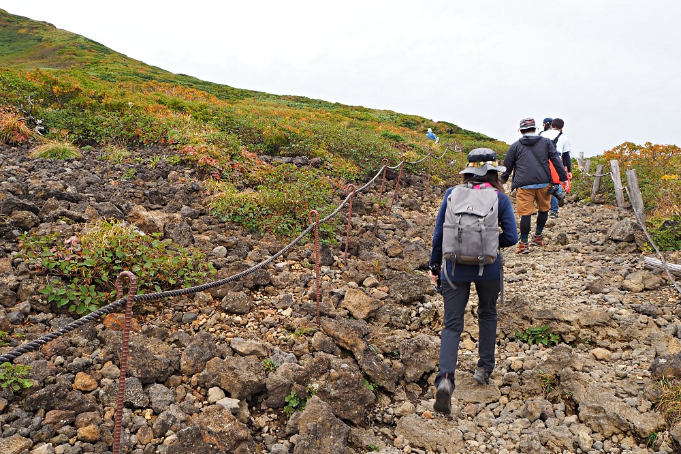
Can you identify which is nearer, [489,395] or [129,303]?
[129,303]

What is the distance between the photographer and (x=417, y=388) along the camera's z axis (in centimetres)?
405

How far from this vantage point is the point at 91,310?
3.90 m

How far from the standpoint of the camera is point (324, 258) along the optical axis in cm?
624

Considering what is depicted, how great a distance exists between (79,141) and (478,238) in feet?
30.9

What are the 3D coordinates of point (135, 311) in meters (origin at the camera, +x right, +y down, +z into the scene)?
(-1.97, 0.82, 4.19)

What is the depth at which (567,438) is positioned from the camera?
129 inches

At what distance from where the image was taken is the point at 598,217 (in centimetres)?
898

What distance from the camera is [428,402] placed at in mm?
3859

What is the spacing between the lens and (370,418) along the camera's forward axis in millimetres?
3596

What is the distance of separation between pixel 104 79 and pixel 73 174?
19102 mm

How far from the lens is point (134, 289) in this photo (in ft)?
8.73

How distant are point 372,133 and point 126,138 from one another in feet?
30.8

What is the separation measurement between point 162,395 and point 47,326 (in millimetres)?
1295

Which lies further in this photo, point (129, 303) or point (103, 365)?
point (103, 365)

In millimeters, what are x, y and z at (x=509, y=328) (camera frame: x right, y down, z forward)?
(1863, 1121, 4785)

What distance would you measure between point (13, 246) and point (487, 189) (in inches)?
189

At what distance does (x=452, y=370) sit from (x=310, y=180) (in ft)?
18.7

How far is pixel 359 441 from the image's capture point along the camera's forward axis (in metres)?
3.31

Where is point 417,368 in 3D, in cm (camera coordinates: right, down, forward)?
(74, 135, 415)

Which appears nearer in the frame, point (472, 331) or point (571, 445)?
point (571, 445)

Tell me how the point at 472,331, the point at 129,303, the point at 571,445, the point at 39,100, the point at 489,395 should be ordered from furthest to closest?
the point at 39,100 → the point at 472,331 → the point at 489,395 → the point at 571,445 → the point at 129,303

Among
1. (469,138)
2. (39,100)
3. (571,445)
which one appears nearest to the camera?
(571,445)
